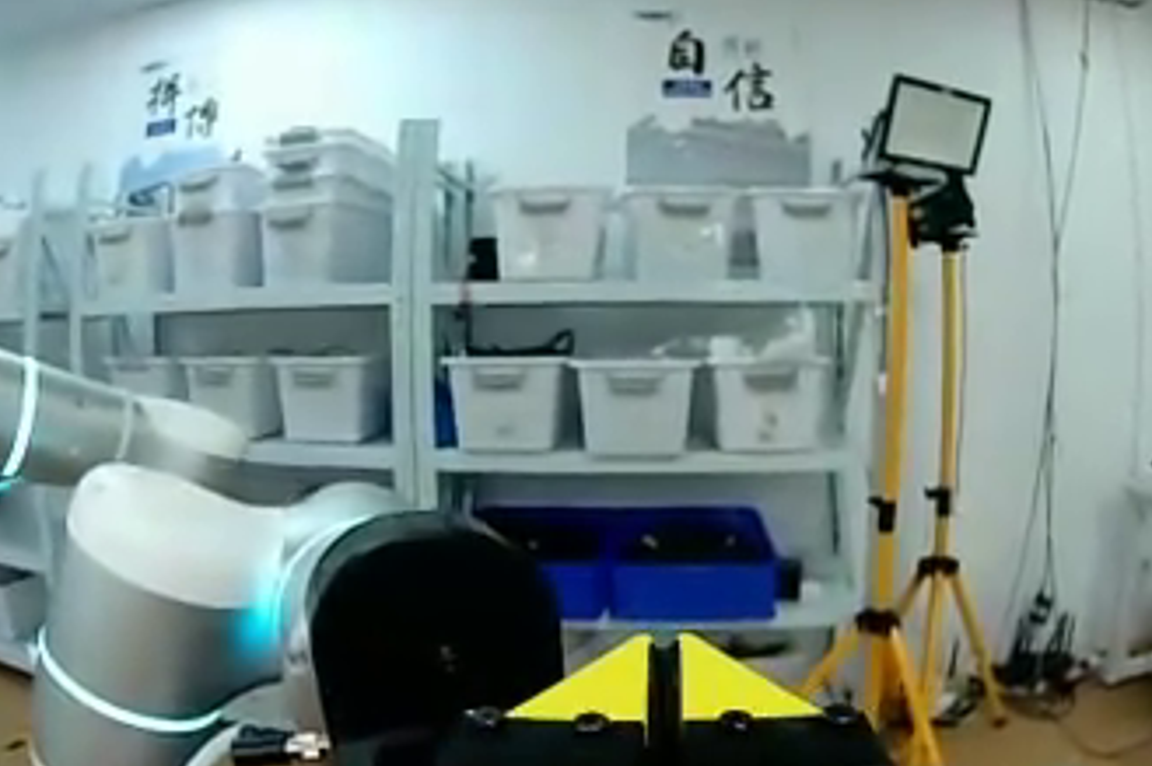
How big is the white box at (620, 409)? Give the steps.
Real span ≈ 24.5 cm
Edges: (583, 409), (688, 409)
Span in pixels = 688 − 583 = 105 px
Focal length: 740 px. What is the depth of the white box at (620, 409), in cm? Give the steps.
Distance = focal length × real span / span in pixels = 740 × 24.5 / 105 = 172.7 cm
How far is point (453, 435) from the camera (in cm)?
185.3
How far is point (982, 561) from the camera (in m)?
2.38
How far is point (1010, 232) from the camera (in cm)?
234.5
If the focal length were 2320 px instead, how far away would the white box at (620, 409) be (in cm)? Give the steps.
Distance = focal length × real span / span in pixels = 2320 × 24.5 / 105 = 541.3 cm
